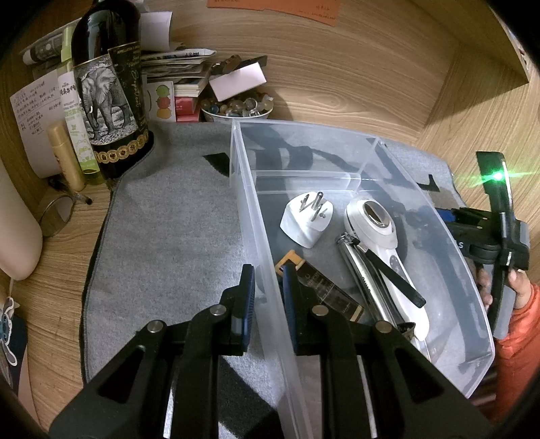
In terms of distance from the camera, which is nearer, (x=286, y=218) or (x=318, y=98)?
(x=286, y=218)

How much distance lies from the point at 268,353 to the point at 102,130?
0.721 feet

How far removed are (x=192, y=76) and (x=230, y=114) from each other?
0.074 m

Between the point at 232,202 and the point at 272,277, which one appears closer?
the point at 272,277

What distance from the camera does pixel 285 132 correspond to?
17.1 centimetres

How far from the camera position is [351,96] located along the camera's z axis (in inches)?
12.91

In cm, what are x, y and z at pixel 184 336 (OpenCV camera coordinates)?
(-3.2, 4.4, 6.4)

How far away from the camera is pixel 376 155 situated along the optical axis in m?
0.199

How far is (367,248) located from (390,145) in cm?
28.9

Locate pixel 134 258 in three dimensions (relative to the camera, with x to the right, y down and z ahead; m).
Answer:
(-0.113, 0.033, 0.144)

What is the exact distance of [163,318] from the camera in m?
0.121

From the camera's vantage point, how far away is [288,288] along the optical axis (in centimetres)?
9.2

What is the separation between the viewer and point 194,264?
0.153 meters

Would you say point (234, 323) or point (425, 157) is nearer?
point (234, 323)

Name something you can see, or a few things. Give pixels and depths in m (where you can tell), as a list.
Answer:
- white plug adapter [305,221]: 0.157 m
- clear plastic bin [256,216]
- grey mat [169,229]: 0.167 m
- dark gold-trimmed bar [324,290]: 0.141 m
- dark wine bottle [111,94]

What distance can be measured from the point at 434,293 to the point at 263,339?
0.633 ft

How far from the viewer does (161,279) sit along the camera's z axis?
13.9 centimetres

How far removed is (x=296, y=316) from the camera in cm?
7.2
